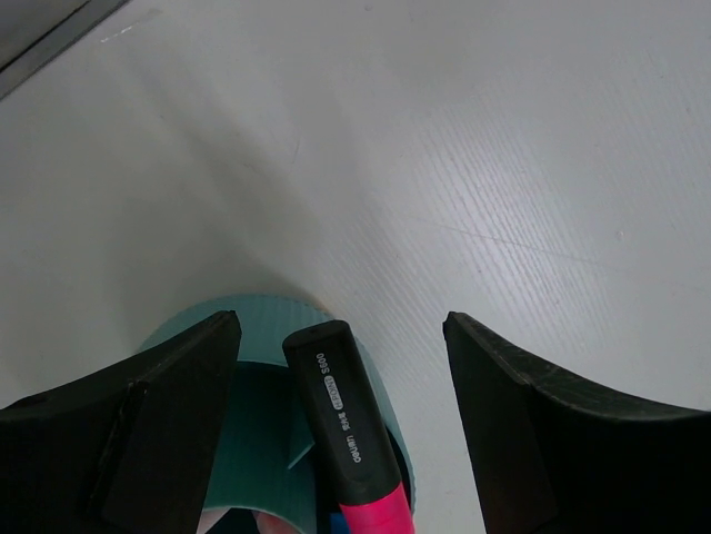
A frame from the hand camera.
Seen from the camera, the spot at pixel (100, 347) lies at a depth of 248 millimetres.
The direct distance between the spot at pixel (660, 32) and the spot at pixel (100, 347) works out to 354 millimetres.
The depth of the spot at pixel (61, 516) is 66 millimetres.
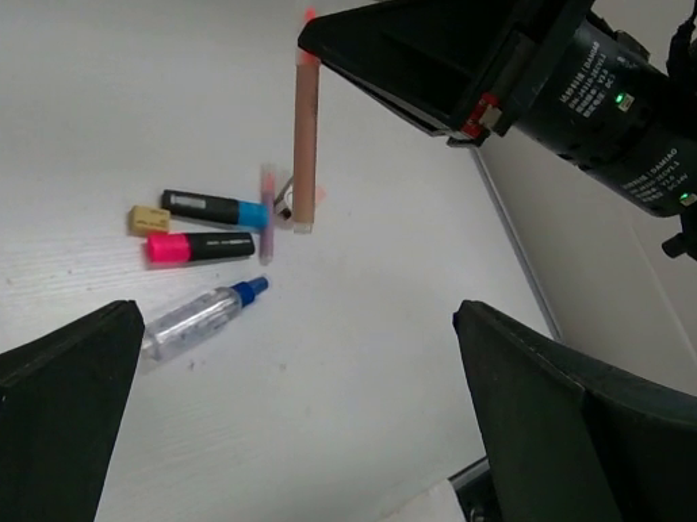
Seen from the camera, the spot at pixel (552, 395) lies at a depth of 93 millimetres.
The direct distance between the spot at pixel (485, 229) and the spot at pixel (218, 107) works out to 430 millimetres.
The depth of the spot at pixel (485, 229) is 797 millimetres.
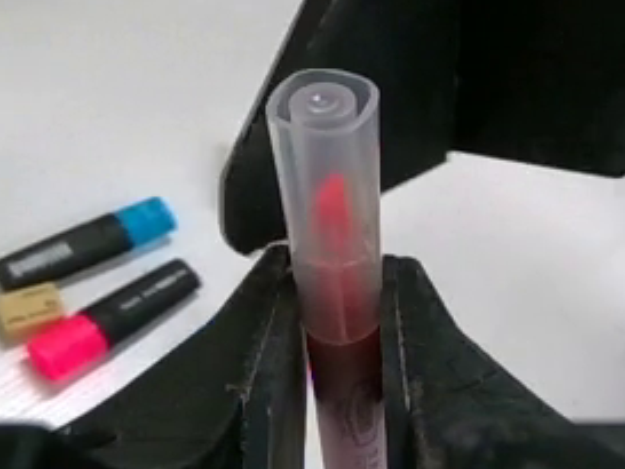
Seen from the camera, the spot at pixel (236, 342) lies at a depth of 103 millimetres.
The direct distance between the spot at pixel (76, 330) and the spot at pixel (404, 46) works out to 359 millimetres.
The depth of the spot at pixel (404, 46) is 154 millimetres.
